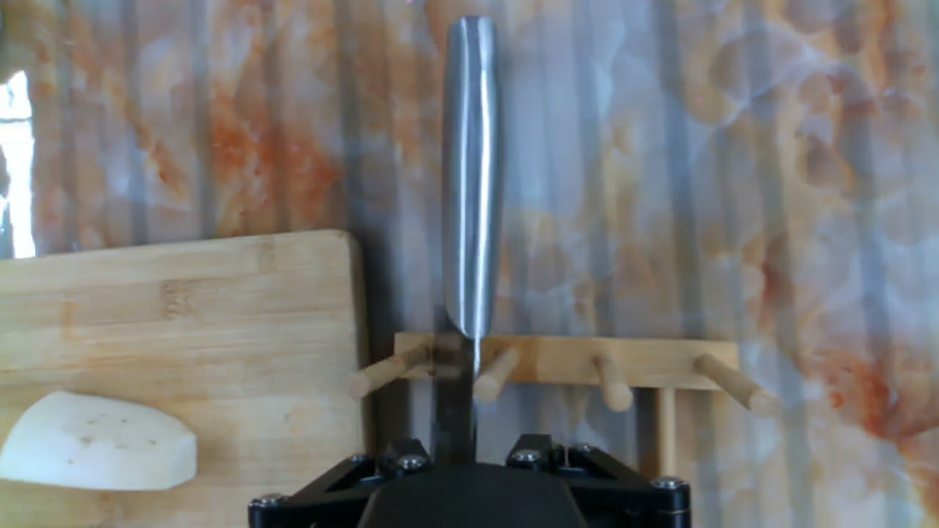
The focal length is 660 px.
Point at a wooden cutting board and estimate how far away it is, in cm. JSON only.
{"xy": [175, 307], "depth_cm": 33.3}
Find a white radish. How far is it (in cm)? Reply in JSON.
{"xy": [96, 439], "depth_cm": 30.6}
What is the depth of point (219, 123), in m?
0.352
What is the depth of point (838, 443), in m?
0.301
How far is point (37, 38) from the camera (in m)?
0.369
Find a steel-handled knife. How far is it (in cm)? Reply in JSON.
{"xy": [470, 175], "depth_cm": 23.8}
